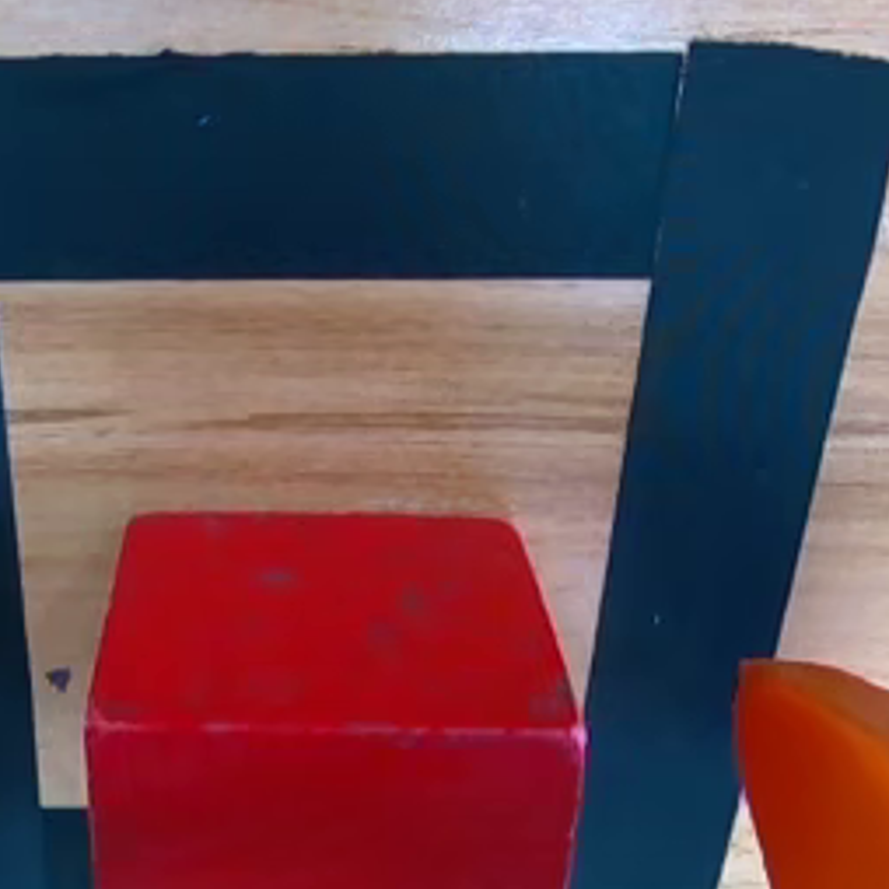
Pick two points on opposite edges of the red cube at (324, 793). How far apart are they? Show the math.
Actual size ≈ 3.8 cm
Edges: (88, 789), (578, 799)
Apparent size = sqrt((578 - 88)^2 + (799 - 789)^2) = 490 px
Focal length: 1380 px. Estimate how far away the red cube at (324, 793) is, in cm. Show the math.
Distance from the camera = focal length * actual size / apparent size = 1380 * 3.8 / 490 = 10.7 cm
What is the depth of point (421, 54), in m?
0.119
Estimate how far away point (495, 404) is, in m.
0.136
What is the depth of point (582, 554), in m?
0.144
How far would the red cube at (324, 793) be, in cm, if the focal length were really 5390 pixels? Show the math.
Distance from the camera = focal length * actual size / apparent size = 5390 * 3.8 / 490 = 41.8 cm
